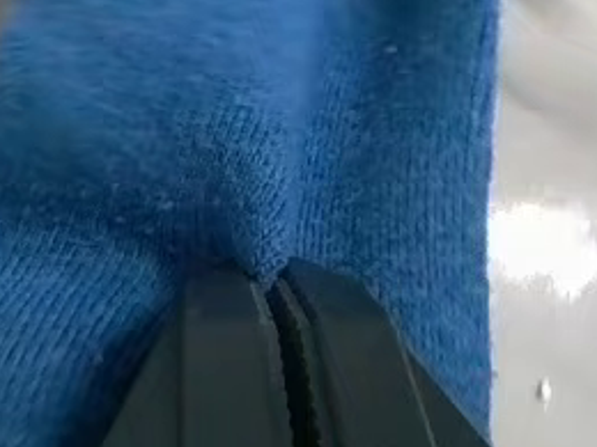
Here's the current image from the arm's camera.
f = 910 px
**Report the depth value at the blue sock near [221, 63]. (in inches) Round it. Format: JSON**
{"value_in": 4}

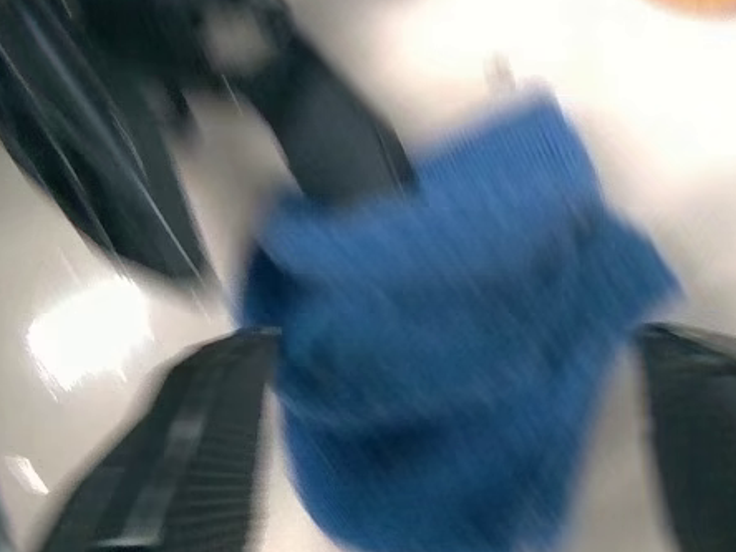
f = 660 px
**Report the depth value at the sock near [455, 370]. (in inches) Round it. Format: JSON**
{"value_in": 6}

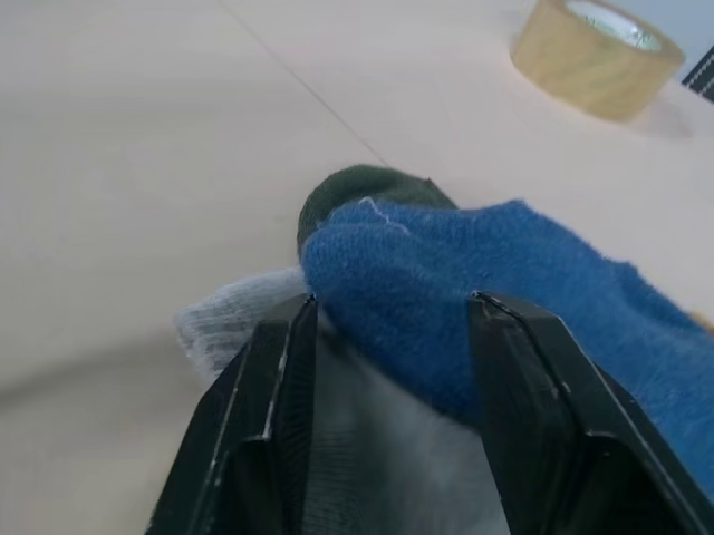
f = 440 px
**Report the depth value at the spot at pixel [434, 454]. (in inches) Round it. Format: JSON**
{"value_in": 4}

